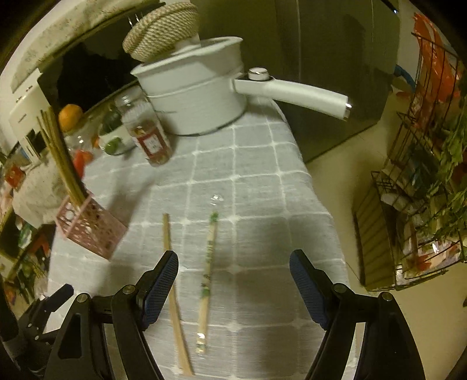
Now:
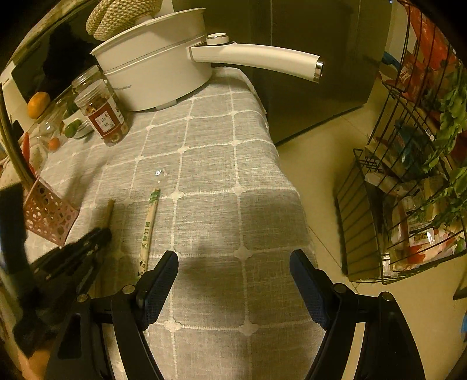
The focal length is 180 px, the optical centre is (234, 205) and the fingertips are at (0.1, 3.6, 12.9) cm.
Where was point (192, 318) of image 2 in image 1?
[252, 319]
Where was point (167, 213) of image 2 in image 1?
[226, 233]
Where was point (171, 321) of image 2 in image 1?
[234, 323]
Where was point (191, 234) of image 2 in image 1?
[250, 251]
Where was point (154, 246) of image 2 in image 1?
[217, 261]
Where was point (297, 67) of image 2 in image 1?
[330, 108]
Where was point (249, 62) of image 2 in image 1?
[288, 100]
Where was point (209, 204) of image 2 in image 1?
[263, 226]
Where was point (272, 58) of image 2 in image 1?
[309, 98]
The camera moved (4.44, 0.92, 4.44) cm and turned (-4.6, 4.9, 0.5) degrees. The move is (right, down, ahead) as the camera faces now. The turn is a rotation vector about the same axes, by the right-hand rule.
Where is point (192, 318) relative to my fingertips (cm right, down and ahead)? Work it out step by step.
Same point in image 1: (252, 319)
Lens distortion: too large to triangulate
Depth ≈ 13.7 cm
Right of the camera ≈ -3.9 cm
Down from the camera ≈ 10.2 cm
From the fingertips = (right, down, depth) - fingertips = (-3.9, 10.2, 13.7) - (0.1, 3.6, 12.9) = (-4.0, 6.6, 0.8) cm
Between the fingers? no
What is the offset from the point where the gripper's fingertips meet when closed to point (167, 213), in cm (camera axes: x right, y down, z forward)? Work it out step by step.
Same point in image 1: (226, 233)
Lens distortion: too large to triangulate
Depth ≈ 18.8 cm
Right of the camera ≈ -7.4 cm
Down from the camera ≈ 0.9 cm
From the fingertips = (right, down, depth) - fingertips = (-7.4, 0.9, 18.8) - (0.1, 3.6, 12.9) = (-7.5, -2.7, 5.9) cm
Between the fingers? no
